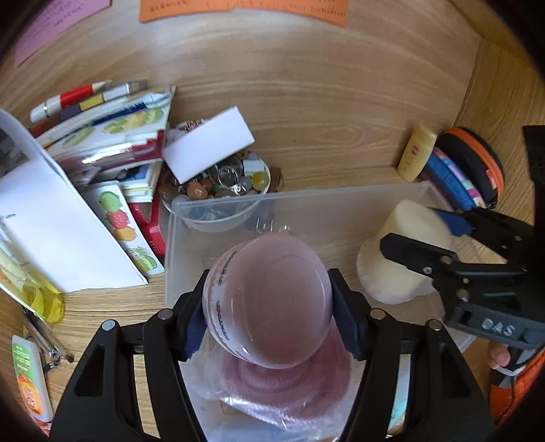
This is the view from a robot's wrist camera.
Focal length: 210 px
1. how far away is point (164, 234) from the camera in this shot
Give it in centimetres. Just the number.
16.5
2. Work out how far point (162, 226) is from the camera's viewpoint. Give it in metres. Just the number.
0.162
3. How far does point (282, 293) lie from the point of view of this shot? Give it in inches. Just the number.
3.2
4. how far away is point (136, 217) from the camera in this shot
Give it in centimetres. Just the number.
13.3
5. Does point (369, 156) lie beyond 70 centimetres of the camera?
Nope.
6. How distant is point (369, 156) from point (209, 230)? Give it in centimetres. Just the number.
27.4
